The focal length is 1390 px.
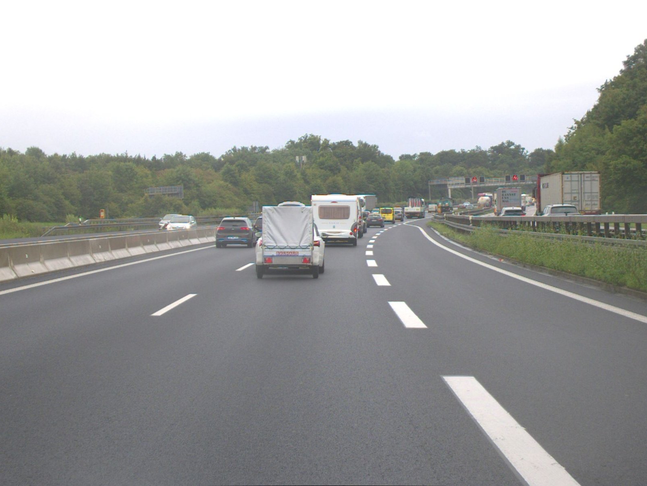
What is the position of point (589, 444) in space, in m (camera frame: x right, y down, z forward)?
(1.83, 1.37, 9.53)

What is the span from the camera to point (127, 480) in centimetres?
806

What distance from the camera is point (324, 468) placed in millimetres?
8529

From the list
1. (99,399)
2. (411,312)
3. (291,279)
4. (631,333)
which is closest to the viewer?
(99,399)

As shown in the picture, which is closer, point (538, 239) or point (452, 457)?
point (452, 457)

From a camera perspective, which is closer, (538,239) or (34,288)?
(34,288)

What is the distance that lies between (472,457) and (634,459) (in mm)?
1041

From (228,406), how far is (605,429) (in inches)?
119

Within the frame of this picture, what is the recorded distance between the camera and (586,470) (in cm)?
860

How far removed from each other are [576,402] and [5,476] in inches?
205

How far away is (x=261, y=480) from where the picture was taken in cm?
815

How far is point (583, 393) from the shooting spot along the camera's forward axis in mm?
12295

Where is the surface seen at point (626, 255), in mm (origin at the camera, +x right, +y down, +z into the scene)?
(6574, 273, 30095)

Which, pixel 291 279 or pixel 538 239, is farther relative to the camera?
pixel 538 239

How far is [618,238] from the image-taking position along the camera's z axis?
112ft

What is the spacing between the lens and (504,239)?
191 feet

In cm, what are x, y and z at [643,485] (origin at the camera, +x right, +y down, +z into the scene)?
(185, 140, 805)

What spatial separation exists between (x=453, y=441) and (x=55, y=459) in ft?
8.89

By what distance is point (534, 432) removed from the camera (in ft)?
32.6

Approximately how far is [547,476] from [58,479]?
2.89 metres

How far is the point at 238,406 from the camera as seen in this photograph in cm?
1118

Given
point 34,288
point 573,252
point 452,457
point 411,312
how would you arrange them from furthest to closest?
1. point 573,252
2. point 34,288
3. point 411,312
4. point 452,457

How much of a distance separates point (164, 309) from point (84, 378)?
9.73 meters
